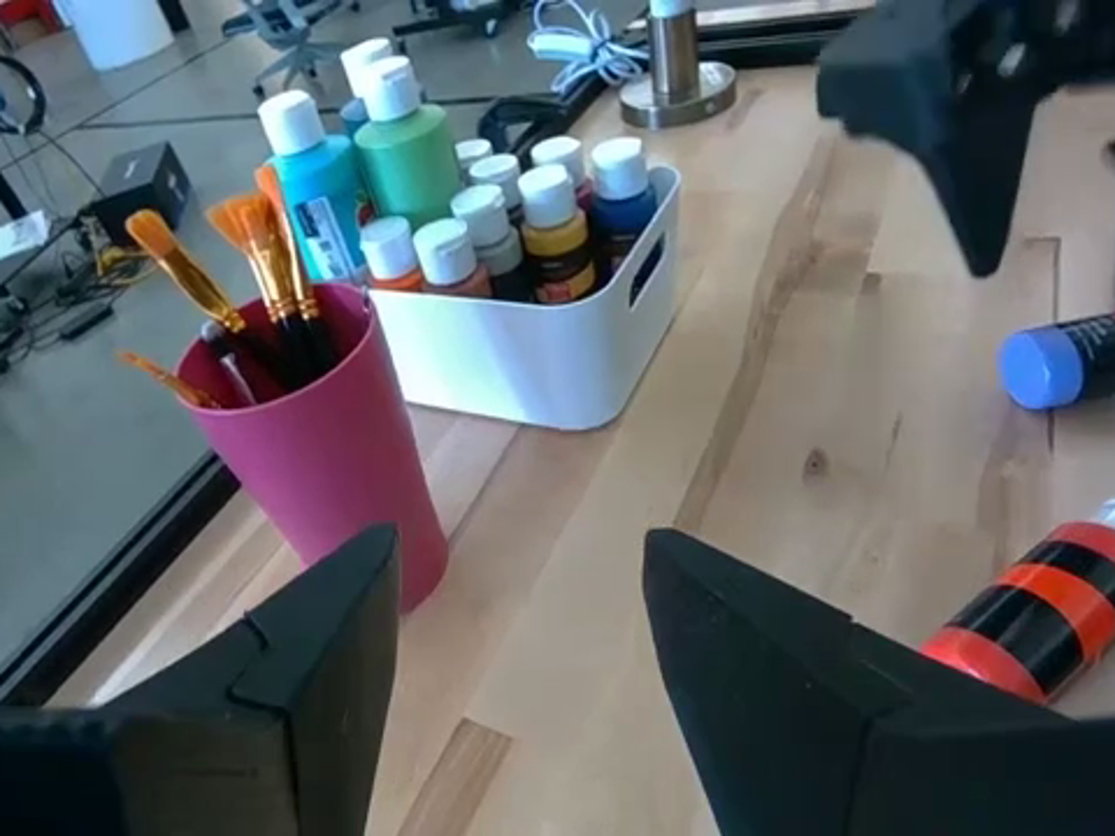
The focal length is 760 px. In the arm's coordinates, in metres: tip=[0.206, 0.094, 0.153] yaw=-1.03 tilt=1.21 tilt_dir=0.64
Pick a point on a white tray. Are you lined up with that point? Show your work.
White tray: at (570, 337)
Going straight down, the gripper lands: below the picture
Gap right in the picture ≈ 0.012 m
Gap up in the picture ≈ 0.183 m
Picture right, in the arm's axes = (cos(yaw), sin(yaw)) = (cos(-1.03), sin(-1.03)) = (0.515, -0.857)
Picture up, in the arm's axes = (-sin(yaw), cos(yaw)) = (0.857, 0.515)
Move = gap right × picture right + gap up × picture up = 0.012 × (0.515, -0.857) + 0.183 × (0.857, 0.515) = (0.163, 0.084) m
Goal = tip + move = (0.206, 0.094) + (0.163, 0.084) = (0.369, 0.178) m
Distance to move = √(0.163² + 0.084²) = 0.183 m
Lined up (within 0.02 m)? 0.183 ≥ 0.02, so no
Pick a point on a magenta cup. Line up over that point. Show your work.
Magenta cup: at (314, 430)
Going straight down, the gripper lands: below the picture
Gap right in the picture ≈ -0.076 m
Gap up in the picture ≈ 0.117 m
Picture right, in the arm's axes = (cos(yaw), sin(yaw)) = (cos(-1.03), sin(-1.03)) = (0.515, -0.857)
Picture up, in the arm's axes = (-sin(yaw), cos(yaw)) = (0.857, 0.515)
Move = gap right × picture right + gap up × picture up = -0.076 × (0.515, -0.857) + 0.117 × (0.857, 0.515) = (0.061, 0.125) m
Goal = tip + move = (0.206, 0.094) + (0.061, 0.125) = (0.267, 0.219) m
Distance to move = √(0.061² + 0.125²) = 0.139 m
Lined up already (within 0.02 m)? 0.139 ≥ 0.02, so no
